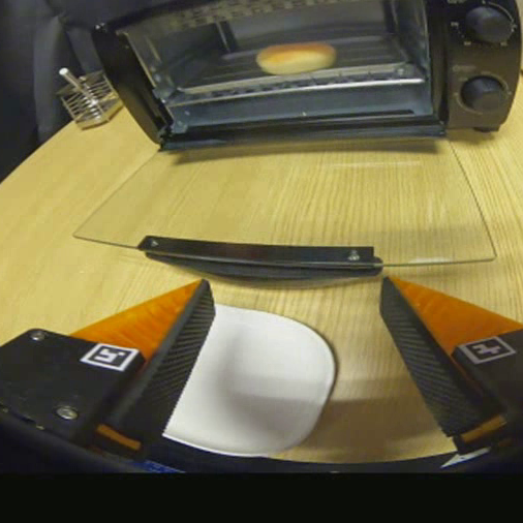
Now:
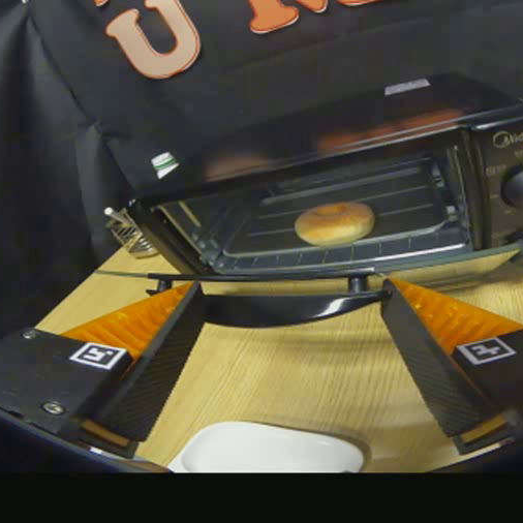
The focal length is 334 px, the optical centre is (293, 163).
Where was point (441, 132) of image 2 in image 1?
out of view
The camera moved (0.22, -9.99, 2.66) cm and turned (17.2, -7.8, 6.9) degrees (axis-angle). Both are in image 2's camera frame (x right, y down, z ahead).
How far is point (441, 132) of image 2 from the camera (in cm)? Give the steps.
Same point in image 1: out of view, so can't triangulate
Depth by eye ≈ 20.7 cm
